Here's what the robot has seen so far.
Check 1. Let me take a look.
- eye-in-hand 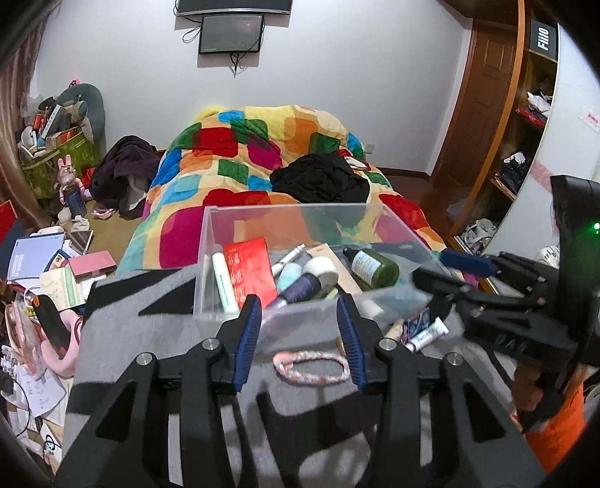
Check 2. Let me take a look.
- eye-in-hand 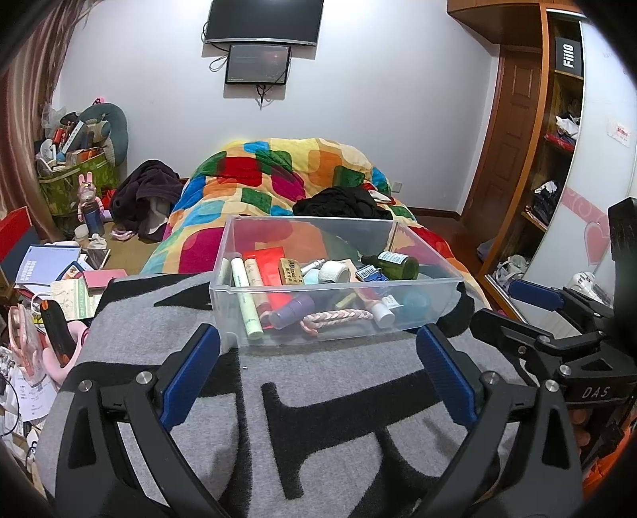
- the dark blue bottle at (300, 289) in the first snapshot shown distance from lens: 8.8 inches
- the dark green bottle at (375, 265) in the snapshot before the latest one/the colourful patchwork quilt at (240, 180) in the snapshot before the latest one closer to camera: the dark green bottle
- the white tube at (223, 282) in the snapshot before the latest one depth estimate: 9.1 inches
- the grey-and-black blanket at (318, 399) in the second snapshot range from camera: 7.1 inches
